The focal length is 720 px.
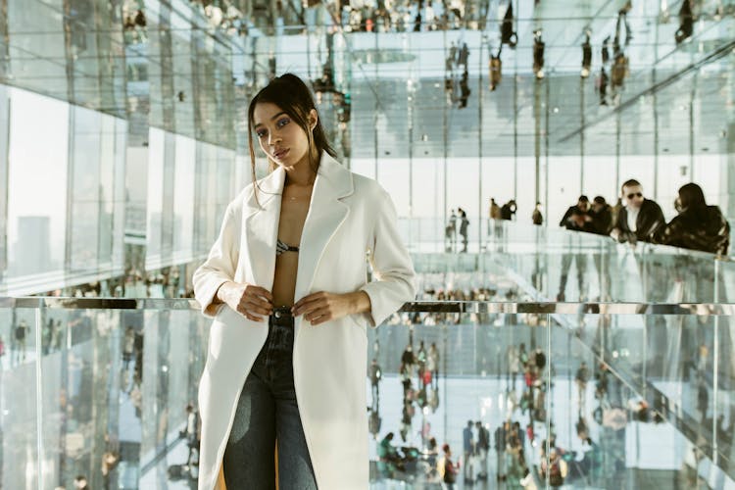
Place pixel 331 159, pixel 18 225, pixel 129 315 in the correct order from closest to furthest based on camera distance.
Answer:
pixel 331 159 < pixel 129 315 < pixel 18 225

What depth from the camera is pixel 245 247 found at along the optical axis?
1.57 metres

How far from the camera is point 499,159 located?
1255cm

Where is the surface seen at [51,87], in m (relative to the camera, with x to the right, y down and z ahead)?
(-5.28, -2.63, 12.09)

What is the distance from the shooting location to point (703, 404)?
450 centimetres

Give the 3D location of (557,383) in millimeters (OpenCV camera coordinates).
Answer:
(732, 535, 2795)

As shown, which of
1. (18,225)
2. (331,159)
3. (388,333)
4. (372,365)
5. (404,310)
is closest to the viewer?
(331,159)

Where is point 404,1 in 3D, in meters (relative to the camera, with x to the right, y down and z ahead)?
(0.62, -4.13, 12.28)

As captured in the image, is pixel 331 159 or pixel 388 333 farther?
pixel 388 333

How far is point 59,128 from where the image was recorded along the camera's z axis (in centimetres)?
1206

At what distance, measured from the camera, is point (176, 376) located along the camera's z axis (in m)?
4.64

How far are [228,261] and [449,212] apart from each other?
11037 mm

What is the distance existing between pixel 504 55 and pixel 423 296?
431cm

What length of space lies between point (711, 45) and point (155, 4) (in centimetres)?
927

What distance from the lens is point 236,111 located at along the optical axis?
12.8 meters

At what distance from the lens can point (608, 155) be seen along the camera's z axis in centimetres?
1239

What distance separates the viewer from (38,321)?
2574mm

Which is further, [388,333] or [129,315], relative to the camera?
[388,333]

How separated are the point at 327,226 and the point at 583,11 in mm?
11807

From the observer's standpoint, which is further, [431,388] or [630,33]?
[630,33]

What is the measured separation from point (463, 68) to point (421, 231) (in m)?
2.87

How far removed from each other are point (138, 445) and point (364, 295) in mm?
2110

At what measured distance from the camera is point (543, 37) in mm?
12227
